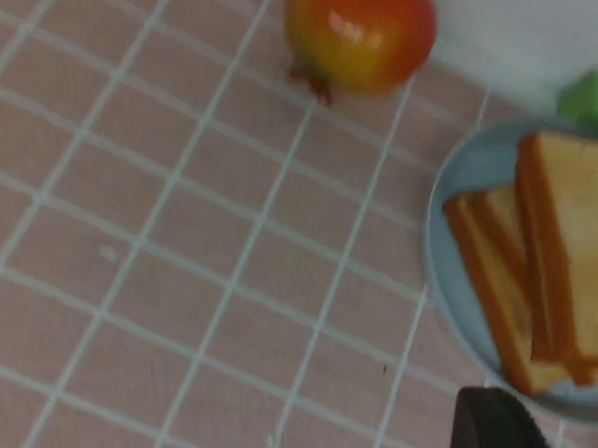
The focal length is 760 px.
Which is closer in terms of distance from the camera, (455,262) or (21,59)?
(21,59)

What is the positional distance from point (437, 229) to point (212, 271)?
0.126 metres

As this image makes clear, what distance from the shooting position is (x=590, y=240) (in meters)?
0.371

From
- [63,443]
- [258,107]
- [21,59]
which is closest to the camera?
[63,443]

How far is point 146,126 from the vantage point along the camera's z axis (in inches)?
14.08

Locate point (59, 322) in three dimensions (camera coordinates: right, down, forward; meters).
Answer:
(-0.099, 0.041, 0.310)

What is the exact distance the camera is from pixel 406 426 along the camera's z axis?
0.363 m

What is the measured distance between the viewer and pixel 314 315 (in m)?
0.361

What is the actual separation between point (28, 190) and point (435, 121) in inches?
8.90

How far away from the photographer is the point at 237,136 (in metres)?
0.377

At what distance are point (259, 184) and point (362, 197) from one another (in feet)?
0.188

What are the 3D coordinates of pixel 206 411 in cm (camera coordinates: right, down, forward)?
(-4.0, 8.1, 32.4)

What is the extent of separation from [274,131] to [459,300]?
12.8cm

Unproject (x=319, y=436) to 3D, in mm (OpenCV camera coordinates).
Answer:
(9, 96, 342)

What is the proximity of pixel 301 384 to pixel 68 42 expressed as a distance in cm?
19.2

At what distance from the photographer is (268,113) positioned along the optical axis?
1.278 ft

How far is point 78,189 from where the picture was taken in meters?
0.332

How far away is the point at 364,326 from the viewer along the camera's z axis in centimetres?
37.1

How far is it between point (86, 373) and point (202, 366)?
0.050m

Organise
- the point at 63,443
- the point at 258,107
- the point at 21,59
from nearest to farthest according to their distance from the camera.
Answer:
the point at 63,443, the point at 21,59, the point at 258,107

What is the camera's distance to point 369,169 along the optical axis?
0.404 metres

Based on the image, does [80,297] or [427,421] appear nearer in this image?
[80,297]

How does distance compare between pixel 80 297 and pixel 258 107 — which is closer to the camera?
pixel 80 297
